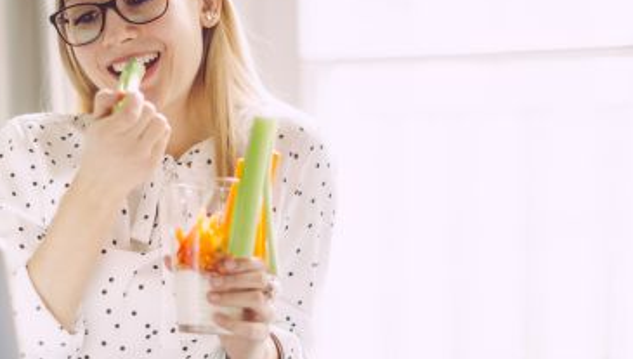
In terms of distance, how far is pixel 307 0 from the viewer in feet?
8.92

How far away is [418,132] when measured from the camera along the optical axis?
2.64 meters

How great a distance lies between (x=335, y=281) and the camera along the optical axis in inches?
106

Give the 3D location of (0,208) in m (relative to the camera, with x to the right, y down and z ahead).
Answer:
(-0.42, 0.04, 1.56)

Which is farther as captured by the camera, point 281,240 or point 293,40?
point 293,40

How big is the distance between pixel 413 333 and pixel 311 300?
1041mm

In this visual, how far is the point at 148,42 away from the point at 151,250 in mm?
281

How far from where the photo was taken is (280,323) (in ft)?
5.33

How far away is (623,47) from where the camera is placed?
2479 mm

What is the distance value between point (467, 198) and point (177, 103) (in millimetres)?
1048

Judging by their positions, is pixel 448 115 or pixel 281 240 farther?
pixel 448 115

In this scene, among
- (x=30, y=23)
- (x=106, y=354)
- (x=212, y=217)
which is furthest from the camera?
(x=30, y=23)

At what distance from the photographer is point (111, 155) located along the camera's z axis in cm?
140

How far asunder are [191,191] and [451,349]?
5.18 ft

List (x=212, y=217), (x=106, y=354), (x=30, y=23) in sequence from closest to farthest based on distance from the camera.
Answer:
1. (x=212, y=217)
2. (x=106, y=354)
3. (x=30, y=23)

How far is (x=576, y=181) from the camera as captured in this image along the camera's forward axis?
2525mm

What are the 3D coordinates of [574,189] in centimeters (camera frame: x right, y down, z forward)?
(55, 2, 253)

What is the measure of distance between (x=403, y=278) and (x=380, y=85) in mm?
438

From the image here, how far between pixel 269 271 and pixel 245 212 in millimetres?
103

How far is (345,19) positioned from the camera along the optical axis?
8.85ft

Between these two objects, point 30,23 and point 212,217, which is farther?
point 30,23

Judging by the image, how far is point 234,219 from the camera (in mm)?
1125

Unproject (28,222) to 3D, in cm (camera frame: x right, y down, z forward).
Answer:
(-39, 6, 156)
